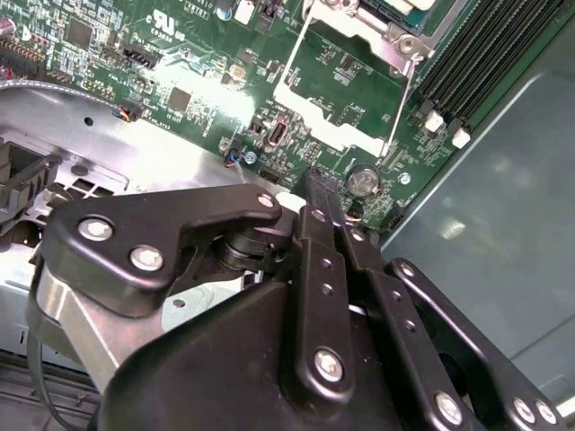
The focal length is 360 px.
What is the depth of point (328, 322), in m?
0.075
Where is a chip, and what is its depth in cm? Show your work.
Position in the image: (78, 31)
Endpoints: (74, 44), (84, 24)
Size in pixels = sqrt((84 - 74)^2 + (44 - 24)^2) = 22 px
Physical size: about 1.2 cm
Distance = focal length * physical size / size in pixels = 360 * 1.2 / 22 = 19.6 cm
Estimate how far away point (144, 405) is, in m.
0.050
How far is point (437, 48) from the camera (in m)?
0.188
